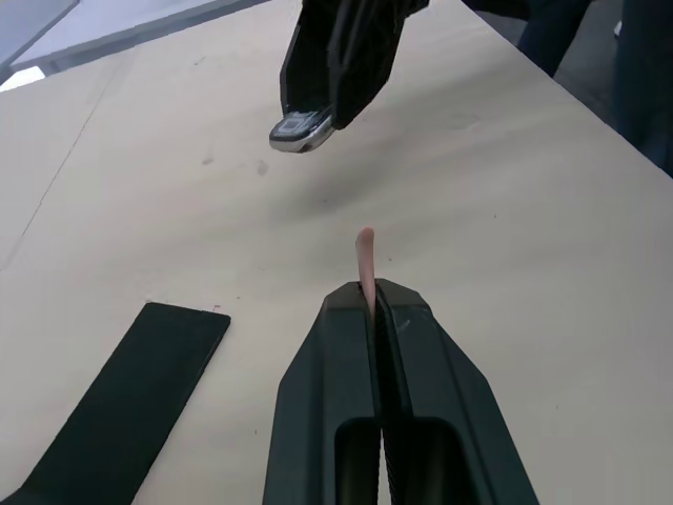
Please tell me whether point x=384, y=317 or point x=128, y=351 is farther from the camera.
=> Point x=128, y=351 is more distant.
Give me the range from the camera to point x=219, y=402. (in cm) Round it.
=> 20 centimeters from the camera.
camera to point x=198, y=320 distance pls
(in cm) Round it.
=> I'd say 24 centimeters.
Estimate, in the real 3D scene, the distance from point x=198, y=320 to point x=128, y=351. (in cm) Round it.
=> Roughly 4 centimeters.
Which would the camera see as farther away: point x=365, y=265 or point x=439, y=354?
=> My answer is point x=365, y=265.
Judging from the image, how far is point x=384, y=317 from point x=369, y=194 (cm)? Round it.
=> I get 21 centimeters.
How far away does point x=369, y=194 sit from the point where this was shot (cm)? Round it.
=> About 27 centimeters from the camera.
